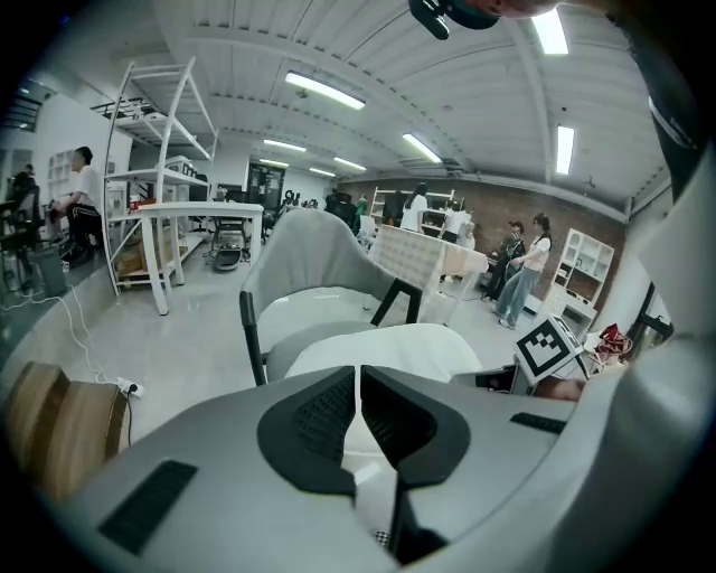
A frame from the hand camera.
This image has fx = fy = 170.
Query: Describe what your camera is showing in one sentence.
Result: A wide-angle view over a gripper shows a grey chair in a bright workshop-like room, with shelves, tables and several people in the background.
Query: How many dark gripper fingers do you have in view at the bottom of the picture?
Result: Two fingers
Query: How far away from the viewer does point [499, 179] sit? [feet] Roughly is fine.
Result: Roughly 9 feet
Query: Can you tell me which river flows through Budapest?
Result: The Danube
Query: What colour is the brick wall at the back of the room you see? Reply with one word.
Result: Brown
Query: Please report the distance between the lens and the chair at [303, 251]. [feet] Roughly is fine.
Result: Roughly 2 feet
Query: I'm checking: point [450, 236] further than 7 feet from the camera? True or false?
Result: True
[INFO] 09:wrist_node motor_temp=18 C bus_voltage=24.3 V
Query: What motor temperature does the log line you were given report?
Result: 18 °C
